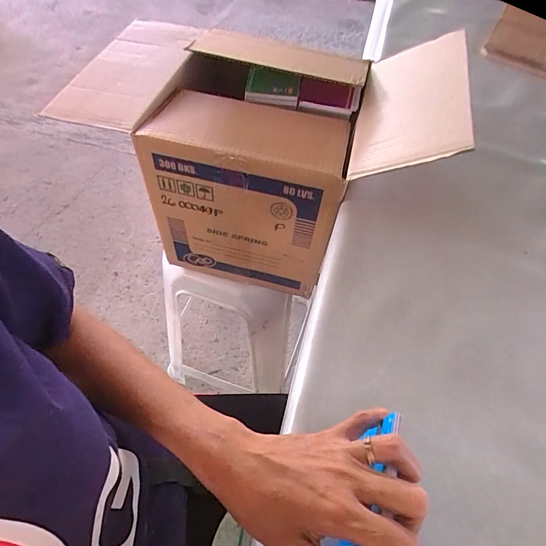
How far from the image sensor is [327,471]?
24.5 centimetres

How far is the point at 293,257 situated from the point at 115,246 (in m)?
0.950

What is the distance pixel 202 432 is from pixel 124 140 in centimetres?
147.7

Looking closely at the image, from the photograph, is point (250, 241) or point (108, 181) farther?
point (108, 181)

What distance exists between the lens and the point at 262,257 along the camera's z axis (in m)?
0.617

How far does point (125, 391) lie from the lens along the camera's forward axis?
0.291m

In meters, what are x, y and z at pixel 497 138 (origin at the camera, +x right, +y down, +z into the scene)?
(0.311, -0.187, 0.526)

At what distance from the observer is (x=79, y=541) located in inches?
8.17

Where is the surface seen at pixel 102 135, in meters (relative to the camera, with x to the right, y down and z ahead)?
(-0.685, -0.552, 1.527)

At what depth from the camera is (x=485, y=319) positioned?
0.397 m

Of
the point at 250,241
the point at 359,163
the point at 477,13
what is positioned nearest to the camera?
the point at 359,163

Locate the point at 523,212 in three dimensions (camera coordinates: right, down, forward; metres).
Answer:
(0.316, -0.077, 0.478)

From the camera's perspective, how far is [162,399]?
0.290 metres

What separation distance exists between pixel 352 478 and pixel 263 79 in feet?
1.695

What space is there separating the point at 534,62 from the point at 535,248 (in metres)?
0.437

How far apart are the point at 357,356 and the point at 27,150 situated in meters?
1.669

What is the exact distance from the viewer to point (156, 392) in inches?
11.56

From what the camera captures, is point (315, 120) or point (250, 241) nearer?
point (315, 120)

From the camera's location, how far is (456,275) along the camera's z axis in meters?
0.425

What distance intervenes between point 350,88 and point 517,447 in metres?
0.471

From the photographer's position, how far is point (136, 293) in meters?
1.258

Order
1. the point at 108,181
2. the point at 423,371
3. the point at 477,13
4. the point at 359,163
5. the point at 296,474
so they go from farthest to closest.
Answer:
the point at 108,181 → the point at 477,13 → the point at 359,163 → the point at 423,371 → the point at 296,474

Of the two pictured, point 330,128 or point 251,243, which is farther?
point 251,243
